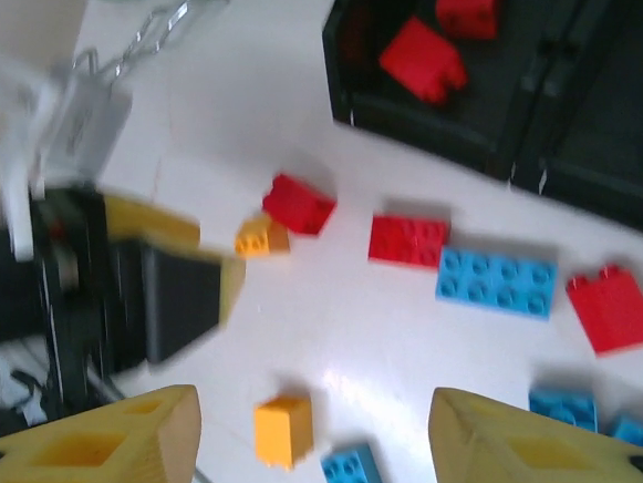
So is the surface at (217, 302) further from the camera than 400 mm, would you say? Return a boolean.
False
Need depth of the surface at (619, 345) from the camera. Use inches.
Its depth is about 9.0 in.
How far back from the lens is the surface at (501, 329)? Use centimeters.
Close to 26.9 cm.
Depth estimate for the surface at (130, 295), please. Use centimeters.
About 18.0 cm.
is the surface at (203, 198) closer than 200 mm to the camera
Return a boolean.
False
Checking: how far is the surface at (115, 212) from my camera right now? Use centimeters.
It's roughly 23.7 cm from the lens.
